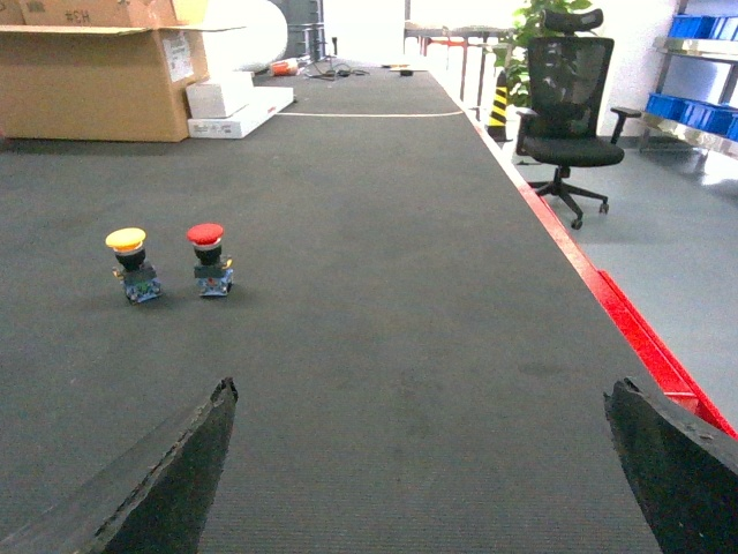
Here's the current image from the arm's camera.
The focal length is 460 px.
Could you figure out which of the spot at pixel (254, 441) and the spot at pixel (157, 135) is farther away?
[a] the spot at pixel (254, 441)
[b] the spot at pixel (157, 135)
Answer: [b] the spot at pixel (157, 135)
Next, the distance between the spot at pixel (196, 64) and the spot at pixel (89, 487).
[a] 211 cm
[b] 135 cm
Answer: [b] 135 cm
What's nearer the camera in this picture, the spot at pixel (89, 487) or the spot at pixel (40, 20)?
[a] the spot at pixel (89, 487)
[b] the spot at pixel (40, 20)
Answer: [a] the spot at pixel (89, 487)
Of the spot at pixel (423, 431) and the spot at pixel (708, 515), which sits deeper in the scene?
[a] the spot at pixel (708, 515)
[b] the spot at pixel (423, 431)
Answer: [b] the spot at pixel (423, 431)
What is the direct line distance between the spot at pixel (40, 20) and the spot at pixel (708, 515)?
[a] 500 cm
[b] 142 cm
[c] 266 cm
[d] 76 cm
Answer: [b] 142 cm
